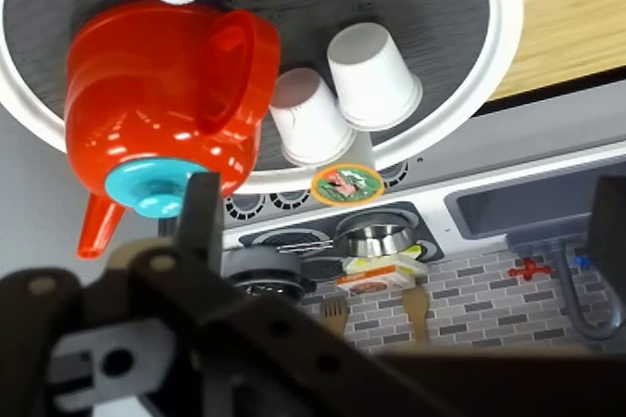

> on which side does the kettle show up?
left
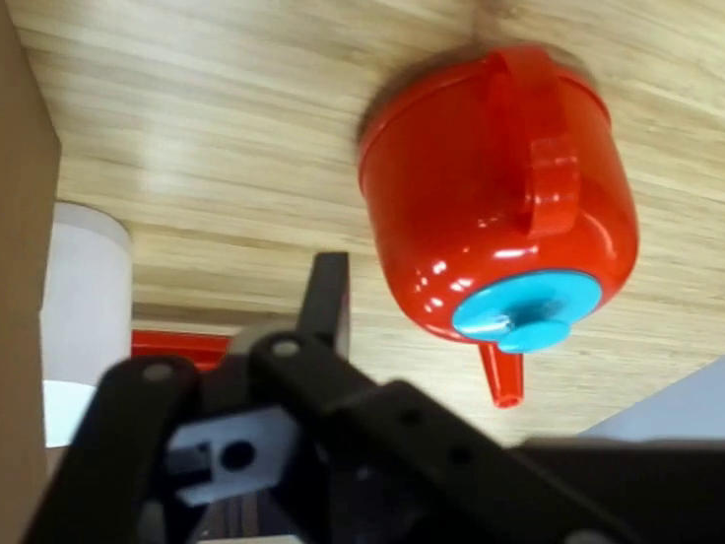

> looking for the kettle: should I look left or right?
right
